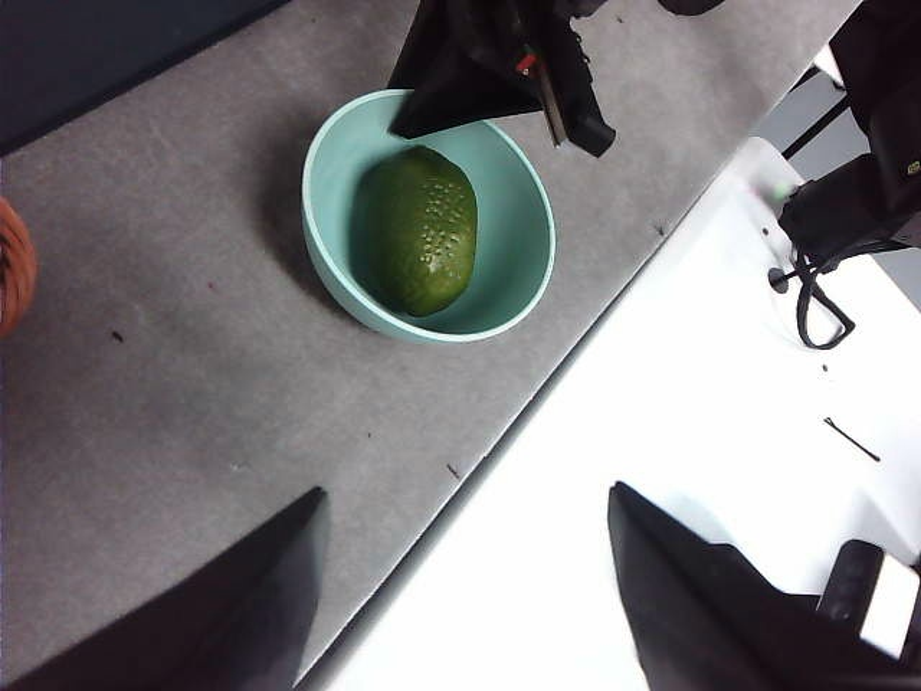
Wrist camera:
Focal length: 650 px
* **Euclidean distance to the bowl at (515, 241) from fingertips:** 22.1 cm
